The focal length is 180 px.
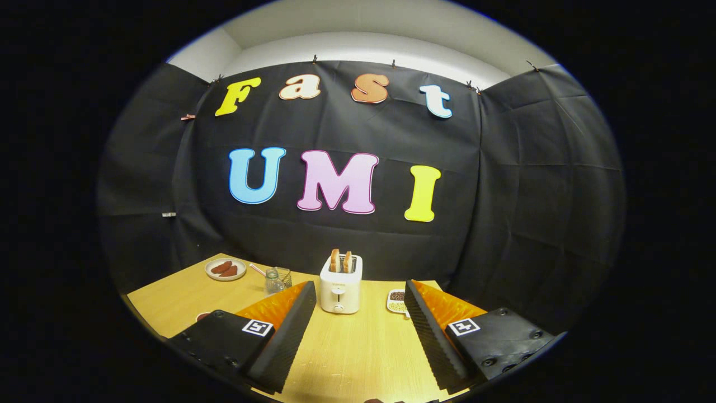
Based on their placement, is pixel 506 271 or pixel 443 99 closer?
pixel 506 271

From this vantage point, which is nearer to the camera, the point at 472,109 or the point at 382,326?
the point at 382,326

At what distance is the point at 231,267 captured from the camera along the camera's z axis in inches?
25.45

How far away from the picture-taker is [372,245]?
32.92 inches

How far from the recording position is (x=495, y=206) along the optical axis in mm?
805

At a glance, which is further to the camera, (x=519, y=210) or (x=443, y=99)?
(x=443, y=99)

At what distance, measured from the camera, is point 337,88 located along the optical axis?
2.577ft

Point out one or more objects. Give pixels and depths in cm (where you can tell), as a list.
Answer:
- small clear bottle (272, 282)
- wooden table (358, 353)
- white toaster (340, 289): 47.1 cm
- coaster (202, 316)

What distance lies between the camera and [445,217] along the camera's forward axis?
2.852 feet

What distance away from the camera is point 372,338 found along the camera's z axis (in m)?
0.391

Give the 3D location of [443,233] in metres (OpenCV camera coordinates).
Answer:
(0.413, 0.142, 0.874)

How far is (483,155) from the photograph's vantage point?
86.4 cm

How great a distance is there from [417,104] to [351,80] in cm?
40.1

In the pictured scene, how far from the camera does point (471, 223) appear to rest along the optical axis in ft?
2.918

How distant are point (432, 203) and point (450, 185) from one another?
0.151 metres

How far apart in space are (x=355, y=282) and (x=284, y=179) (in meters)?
0.617

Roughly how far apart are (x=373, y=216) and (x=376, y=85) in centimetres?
83.0

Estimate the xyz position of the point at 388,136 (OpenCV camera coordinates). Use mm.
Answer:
(124, -401, 822)
